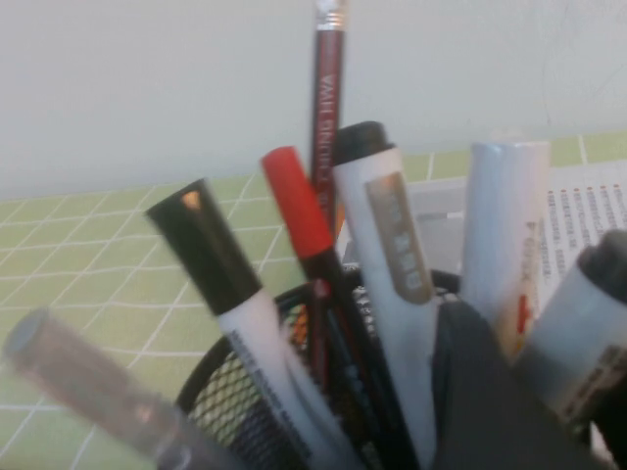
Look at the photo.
Pixel (102, 334) appears at a camera distance of 35.5 centimetres.
In camera coordinates, pixel (24, 259) has a depth of 46.4 centimetres.
Along the camera's viewing axis, pixel (590, 90) is 40.2 centimetres out.
In camera coordinates, pixel (82, 279) has a depth of 41.5 centimetres.
Measured in 3D, the distance from pixel (150, 239) to pixel (82, 279) is 5.4 centimetres.
The straight-line distance between pixel (102, 334) and pixel (590, 90) is 35.3 centimetres.
From the lens, pixel (150, 239) is about 43.7 centimetres away.
Looking through the camera, pixel (558, 174) is about 36.3 centimetres away.
